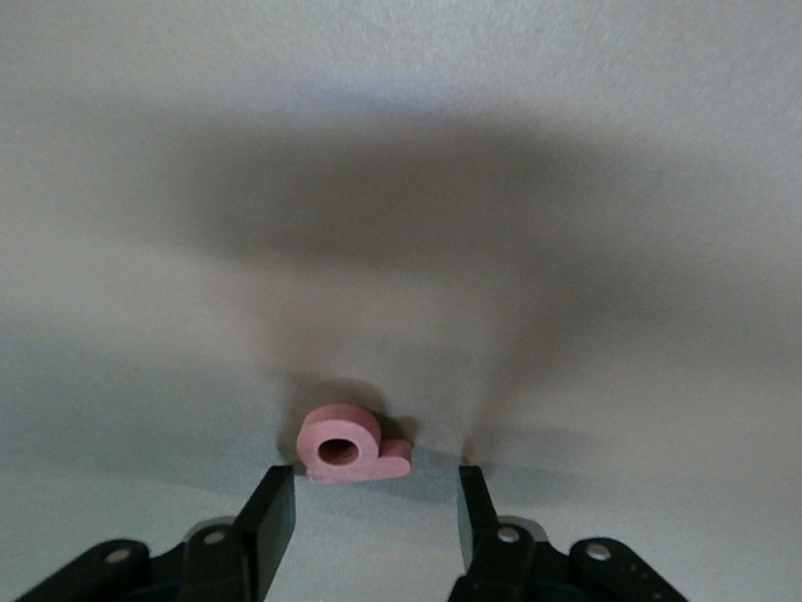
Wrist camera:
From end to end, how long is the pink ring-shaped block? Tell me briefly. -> I make the pink ring-shaped block about 33 mm.
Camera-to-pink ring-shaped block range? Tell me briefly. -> Roughly 146 mm.
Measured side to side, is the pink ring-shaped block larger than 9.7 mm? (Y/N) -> Y
